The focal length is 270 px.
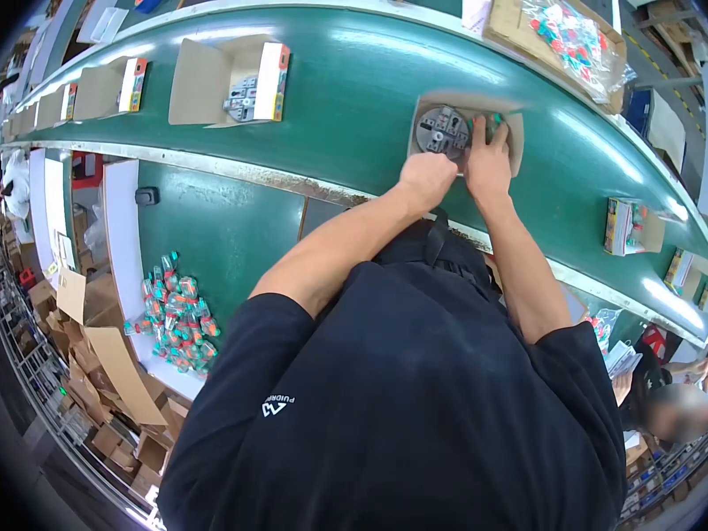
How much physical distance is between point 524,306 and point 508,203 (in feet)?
0.55

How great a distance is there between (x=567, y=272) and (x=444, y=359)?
1.899 ft

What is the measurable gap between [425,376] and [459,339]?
0.173 feet

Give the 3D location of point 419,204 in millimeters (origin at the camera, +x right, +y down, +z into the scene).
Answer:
(93, -86, 369)

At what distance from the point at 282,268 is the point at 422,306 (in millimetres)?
153

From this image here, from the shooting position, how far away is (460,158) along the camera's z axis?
0.48m

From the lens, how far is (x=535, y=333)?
28.0 cm

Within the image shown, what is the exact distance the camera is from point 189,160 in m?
0.56

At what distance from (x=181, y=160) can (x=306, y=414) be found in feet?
2.28

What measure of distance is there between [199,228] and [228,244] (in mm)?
99

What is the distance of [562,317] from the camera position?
0.27 m

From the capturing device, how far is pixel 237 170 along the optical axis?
0.55 metres

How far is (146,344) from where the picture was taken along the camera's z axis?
0.81 metres

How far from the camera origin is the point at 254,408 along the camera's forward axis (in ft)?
0.54

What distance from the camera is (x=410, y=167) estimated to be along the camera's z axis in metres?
0.40

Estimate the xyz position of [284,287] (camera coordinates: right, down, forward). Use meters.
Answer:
(-0.073, 0.023, 0.279)

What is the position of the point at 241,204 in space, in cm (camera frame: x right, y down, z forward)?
(-26.7, -14.2, 59.2)

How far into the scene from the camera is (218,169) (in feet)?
1.84
